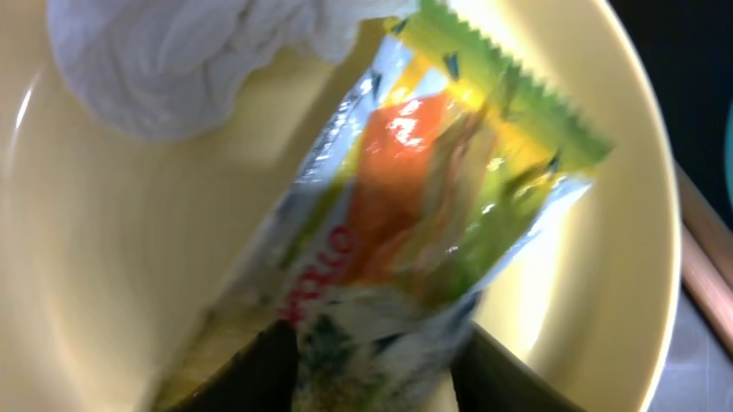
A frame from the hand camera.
In this picture, how far from the camera is pixel [671, 44]? [inches]

about 3.5 in

So how far is pixel [102, 283] from pixel [379, 166]? [inches]

about 3.8 in

Between pixel [459, 182] and pixel [671, 44], what's the distance? [inches]

about 2.5 in

Which sits in front relative to the camera, pixel [459, 182] or pixel [102, 283]?

pixel [459, 182]

